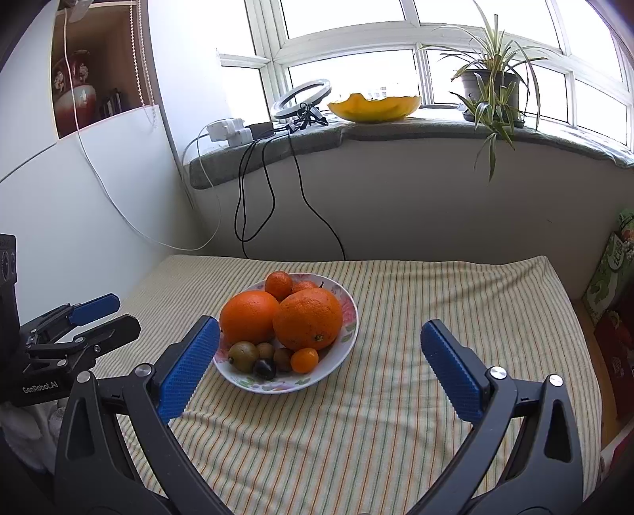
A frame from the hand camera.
Q: Of the spot at (128, 184) and the spot at (204, 152), which one is farther from the camera?
A: The spot at (204, 152).
Q: the spot at (421, 286) further than 40 centimetres from cam
A: No.
Q: Which is the far one, the spot at (346, 403) or the spot at (445, 425)?
A: The spot at (346, 403).
Q: How far is the spot at (474, 106) from where the picture was taken? Roughly is fine. Don't use digits.
A: Twenty-five centimetres.
Q: How much distance separates the camera from the spot at (377, 272)? Roughly is fine. Don't use digits.
A: Thirty-five centimetres.
Q: How far is the spot at (128, 184) away from the spot at (474, 106)? Roughly is fine. Don't use digits.
A: Sixty-nine centimetres.
Q: Distance of the spot at (204, 152) relative to the spot at (377, 272)? Roughly is fine. Don't use digits.
A: Fifty-three centimetres.
Q: What is the distance between the spot at (346, 403) and the spot at (421, 286), measured point to point? Roughly is fine. Don't use digits.
A: Eighteen centimetres.
